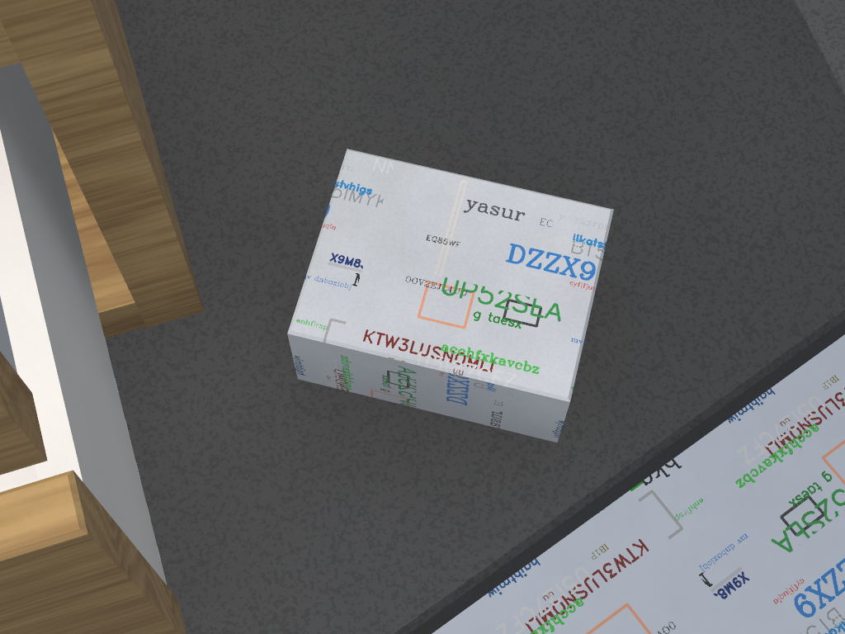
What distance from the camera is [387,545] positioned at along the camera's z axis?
1.187 feet

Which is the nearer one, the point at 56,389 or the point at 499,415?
the point at 56,389

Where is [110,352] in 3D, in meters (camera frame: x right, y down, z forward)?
(-0.090, 0.010, 0.384)

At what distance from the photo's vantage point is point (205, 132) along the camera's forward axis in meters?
0.413

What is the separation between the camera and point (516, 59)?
424mm

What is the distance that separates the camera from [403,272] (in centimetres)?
35.5

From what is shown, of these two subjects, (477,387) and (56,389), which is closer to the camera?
(56,389)

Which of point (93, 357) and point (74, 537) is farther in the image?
point (93, 357)

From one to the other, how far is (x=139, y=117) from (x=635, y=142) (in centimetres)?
15.9

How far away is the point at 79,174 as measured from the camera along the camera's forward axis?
12.01 inches

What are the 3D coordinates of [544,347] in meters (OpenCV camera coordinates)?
(0.032, 0.008, 0.347)

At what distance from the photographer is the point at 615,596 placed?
124.6 centimetres

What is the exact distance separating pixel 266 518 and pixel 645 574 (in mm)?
943

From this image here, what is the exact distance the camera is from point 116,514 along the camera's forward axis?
287 mm

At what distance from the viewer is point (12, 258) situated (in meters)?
0.273

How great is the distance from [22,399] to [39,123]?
0.176 m

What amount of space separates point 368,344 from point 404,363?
0.42 inches
